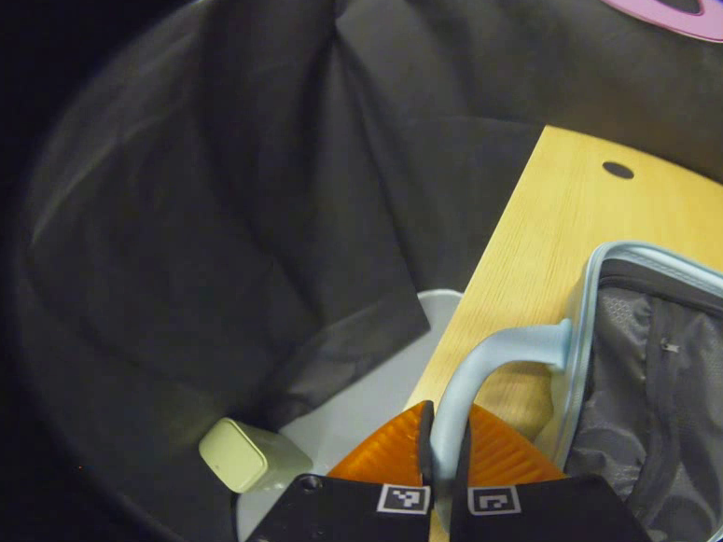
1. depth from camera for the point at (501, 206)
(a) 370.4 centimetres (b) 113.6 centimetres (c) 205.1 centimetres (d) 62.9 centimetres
d
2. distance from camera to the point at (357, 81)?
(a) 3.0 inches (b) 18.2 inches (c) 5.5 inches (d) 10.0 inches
b
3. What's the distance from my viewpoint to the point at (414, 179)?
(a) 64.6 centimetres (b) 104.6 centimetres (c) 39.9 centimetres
a
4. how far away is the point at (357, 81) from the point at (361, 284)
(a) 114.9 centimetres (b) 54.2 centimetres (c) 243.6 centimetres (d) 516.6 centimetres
b
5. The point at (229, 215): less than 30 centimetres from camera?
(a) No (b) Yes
a
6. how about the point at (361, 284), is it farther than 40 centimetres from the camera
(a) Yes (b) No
a
